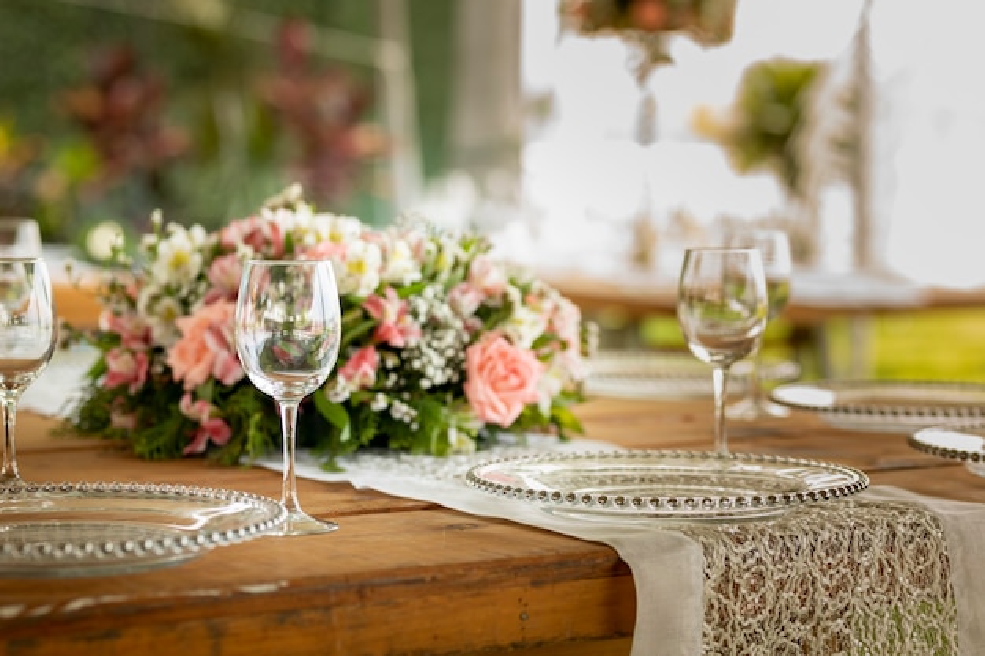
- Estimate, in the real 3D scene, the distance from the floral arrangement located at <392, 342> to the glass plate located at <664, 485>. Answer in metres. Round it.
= 0.31
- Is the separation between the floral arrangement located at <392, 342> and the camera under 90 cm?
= no
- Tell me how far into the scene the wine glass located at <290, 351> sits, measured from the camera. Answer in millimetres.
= 1701
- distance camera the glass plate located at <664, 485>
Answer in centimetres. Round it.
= 187
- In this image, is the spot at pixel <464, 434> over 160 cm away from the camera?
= yes
